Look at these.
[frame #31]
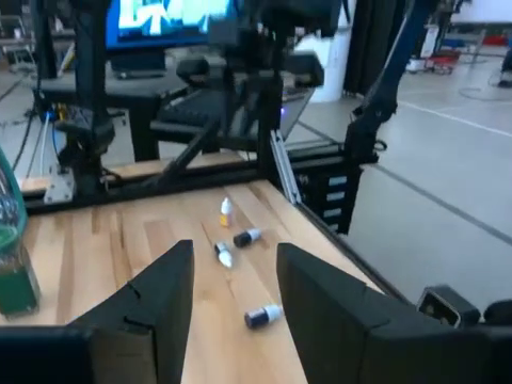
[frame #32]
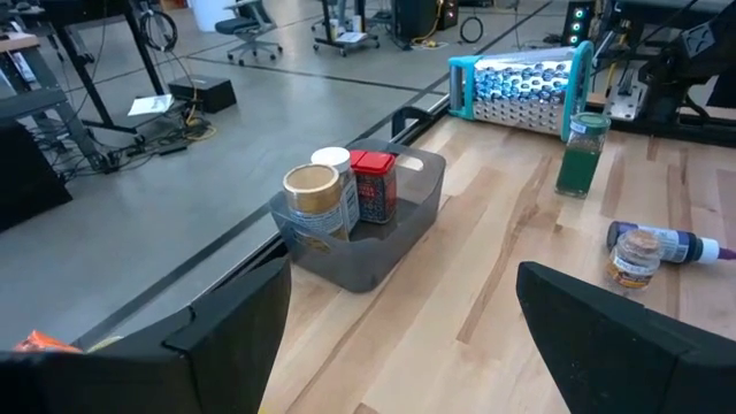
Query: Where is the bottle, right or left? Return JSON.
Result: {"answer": "right"}
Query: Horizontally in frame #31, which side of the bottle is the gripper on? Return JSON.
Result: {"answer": "right"}
